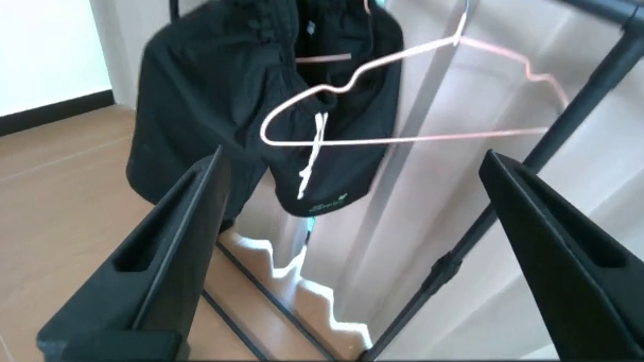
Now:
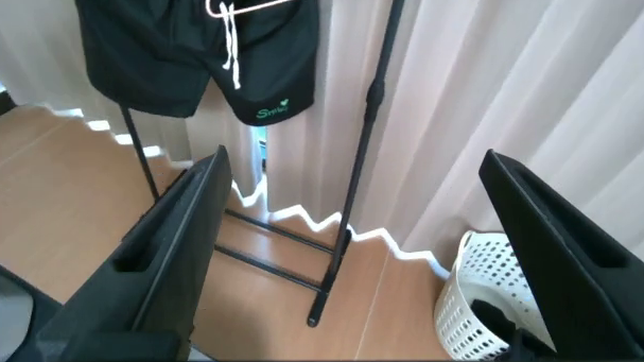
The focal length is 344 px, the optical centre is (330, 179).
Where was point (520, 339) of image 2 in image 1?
out of view
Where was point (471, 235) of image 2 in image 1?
out of view
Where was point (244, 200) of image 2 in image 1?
[275, 270]
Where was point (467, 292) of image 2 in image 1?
out of view
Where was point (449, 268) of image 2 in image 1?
out of view
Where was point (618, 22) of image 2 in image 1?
out of view
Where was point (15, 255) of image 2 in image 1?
[49, 246]
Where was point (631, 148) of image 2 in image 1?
out of view
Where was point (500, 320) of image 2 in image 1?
out of view
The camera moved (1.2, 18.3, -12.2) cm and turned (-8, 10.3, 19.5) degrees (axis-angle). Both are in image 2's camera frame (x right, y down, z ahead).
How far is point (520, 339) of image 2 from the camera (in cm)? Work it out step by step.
In image 1: out of view, so can't triangulate
Estimated depth: about 92.4 cm
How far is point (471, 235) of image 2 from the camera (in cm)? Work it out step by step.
In image 1: out of view, so can't triangulate
Estimated depth: about 106.3 cm
